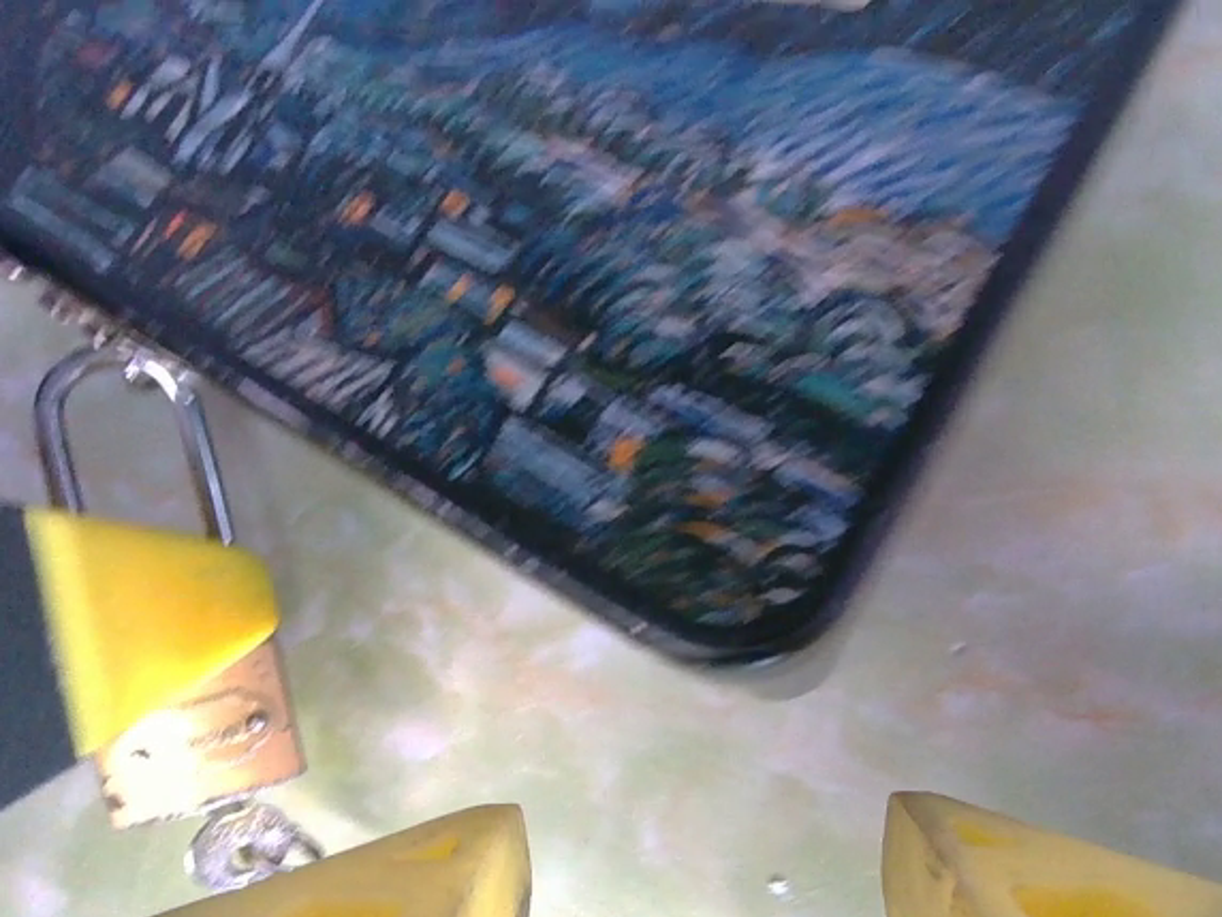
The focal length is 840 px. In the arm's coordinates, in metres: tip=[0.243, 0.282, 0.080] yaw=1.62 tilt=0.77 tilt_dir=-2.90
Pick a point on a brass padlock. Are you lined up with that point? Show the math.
Brass padlock: pixel (197, 738)
Where the gripper would land if it went straight down: (772, 817)
Offset right in the image ≈ -0.109 m
Offset up in the image ≈ 0.016 m
Image right, in the arm's axes = (cos(yaw), sin(yaw)) = (cos(1.62), sin(1.62)) = (-0.049, 0.999)
Image up, in the arm's axes = (-sin(yaw), cos(yaw)) = (-0.999, -0.049)
Move = offset right × image right + offset up × image up = -0.109 × (-0.049, 0.999) + 0.016 × (-0.999, -0.049) = (-0.011, -0.110) m
Goal = tip + move = (0.243, 0.282) + (-0.011, -0.110) = (0.232, 0.172) m
Distance to move = √((-0.011)² + (-0.110)²) = 0.111 m
Lined up (within 0.02 m)? 0.111 ≥ 0.02, so no
